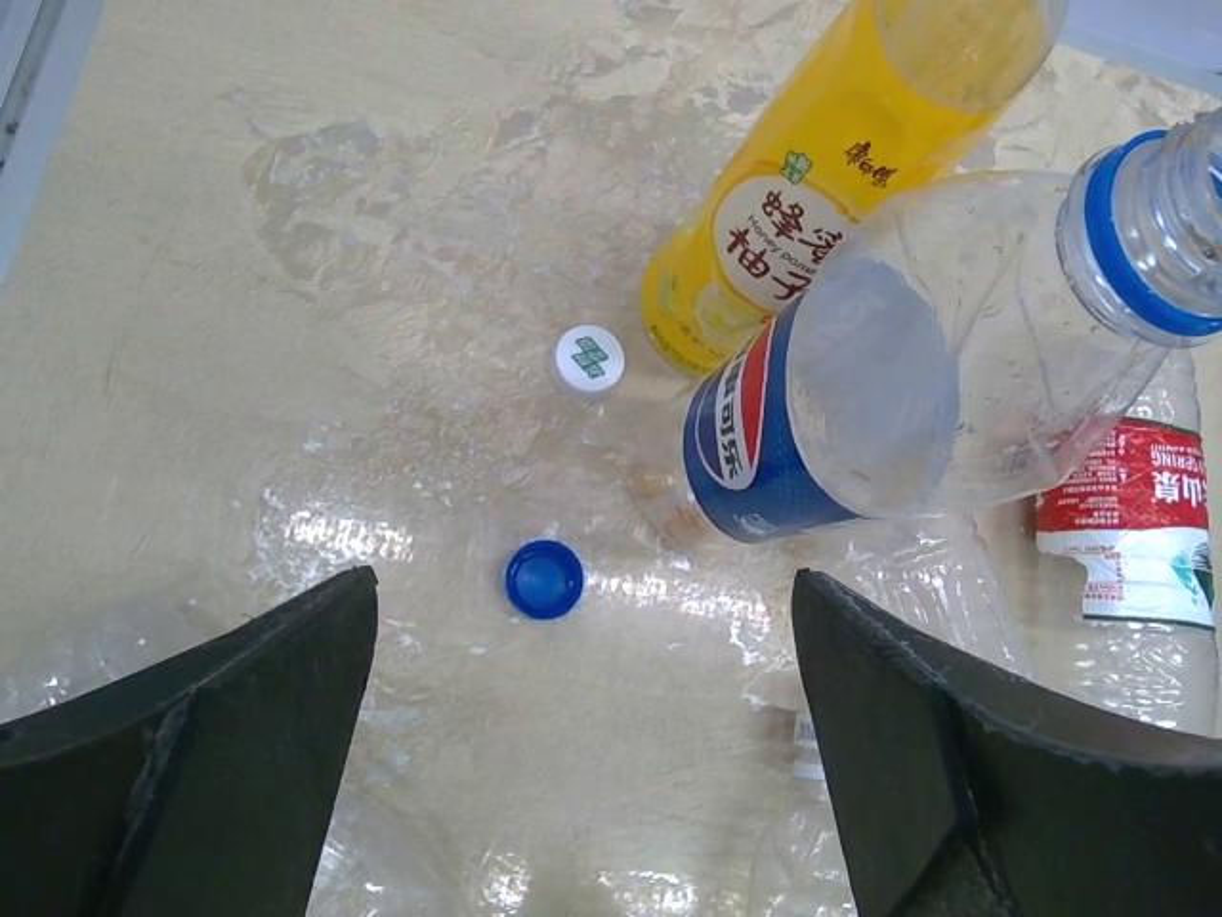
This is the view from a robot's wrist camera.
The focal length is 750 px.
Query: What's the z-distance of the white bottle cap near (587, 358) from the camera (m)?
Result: About 0.304 metres.
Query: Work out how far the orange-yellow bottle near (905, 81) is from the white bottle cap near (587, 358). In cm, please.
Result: About 16.6 centimetres.
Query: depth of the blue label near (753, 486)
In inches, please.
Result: About 8.1 inches.
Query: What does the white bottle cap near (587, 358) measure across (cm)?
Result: About 3.1 centimetres.
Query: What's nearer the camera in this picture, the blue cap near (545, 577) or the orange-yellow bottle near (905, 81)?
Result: The orange-yellow bottle.
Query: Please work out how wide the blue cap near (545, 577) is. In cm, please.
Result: About 3.0 centimetres.
